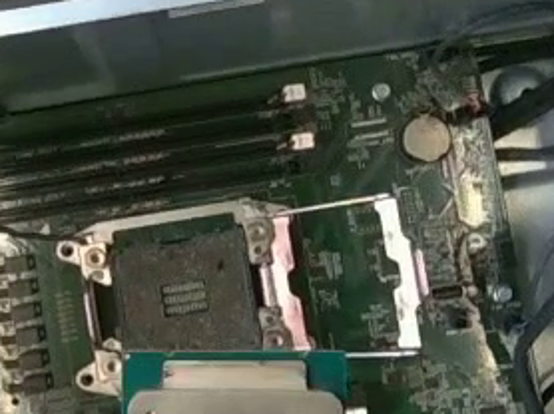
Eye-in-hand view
> Is the cpu cover located at column 359, row 269 more distant from the camera than 50 centimeters? True or false?
False.
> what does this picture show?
A close view of a green computer motherboard with its CPU socket frame open and a processor with a metal lid at the bottom edge of the view.
> What's the as-the-crow-flies distance from pixel column 523, row 207 to pixel column 12, row 190? Tell me briefly.
roughly 22.7 centimeters
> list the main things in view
motherboard, CPU socket, CPU, memory slots, coin cell battery, cables
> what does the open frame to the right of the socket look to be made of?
It looks like shiny metal, probably steel.
> Camera-to-pixel column 168, row 297 range? Tell me briefly.
It's 33.7 centimeters away.
> If I drew a straight line from the cpu cover located at column 359, row 269 to pixel column 375, row 291, how long would it be? Tell me briefly.
1.1 centimeters or so.
